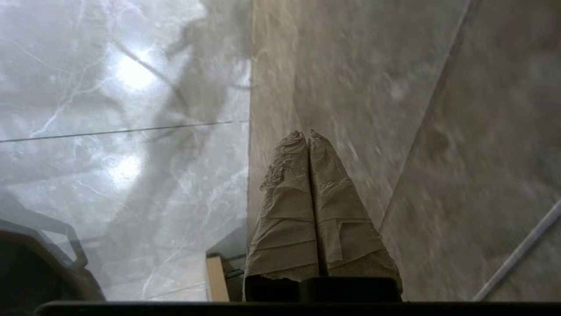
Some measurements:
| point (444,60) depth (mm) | 171 |
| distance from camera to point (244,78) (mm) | 605 |
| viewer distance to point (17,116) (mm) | 502 |
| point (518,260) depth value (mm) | 144 |
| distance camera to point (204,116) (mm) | 623 |
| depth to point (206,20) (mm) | 518 |
